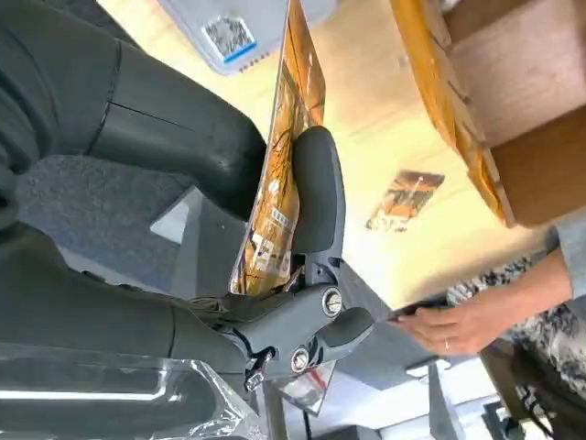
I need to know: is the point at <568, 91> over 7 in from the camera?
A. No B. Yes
B
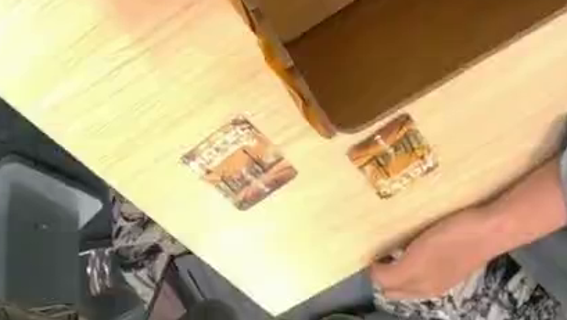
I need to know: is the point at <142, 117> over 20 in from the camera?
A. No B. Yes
A
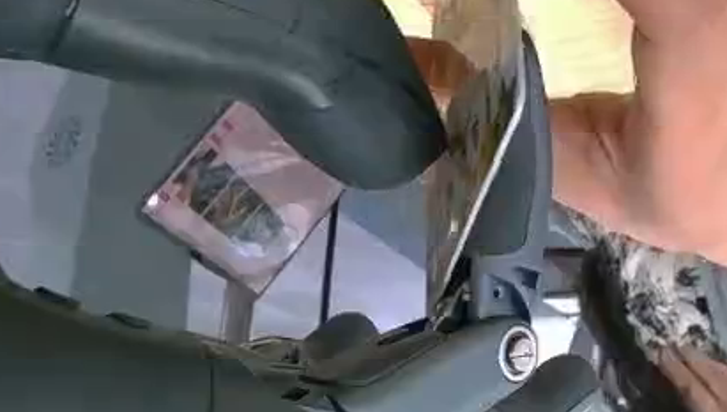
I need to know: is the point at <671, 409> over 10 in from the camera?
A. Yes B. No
A
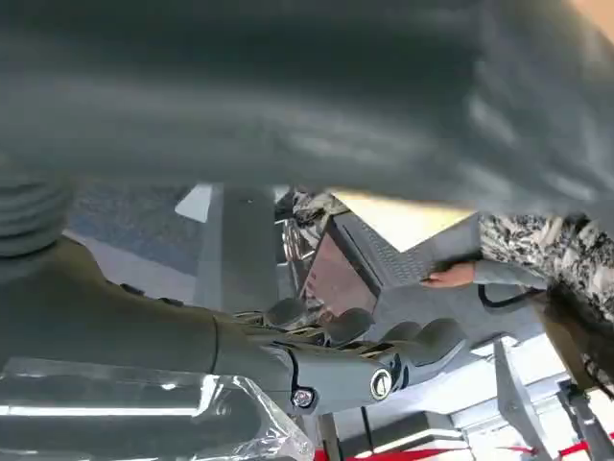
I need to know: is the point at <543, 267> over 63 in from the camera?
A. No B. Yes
A
